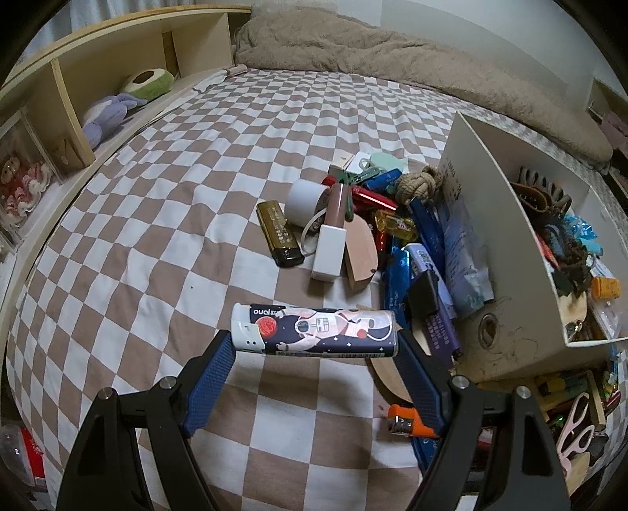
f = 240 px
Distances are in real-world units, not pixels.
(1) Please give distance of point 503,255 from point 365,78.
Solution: Straight line: 0.783 metres.
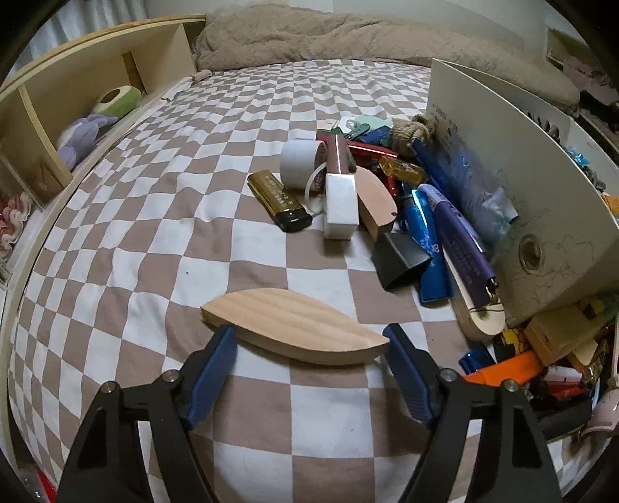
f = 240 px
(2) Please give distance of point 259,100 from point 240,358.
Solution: Straight line: 0.443 metres.
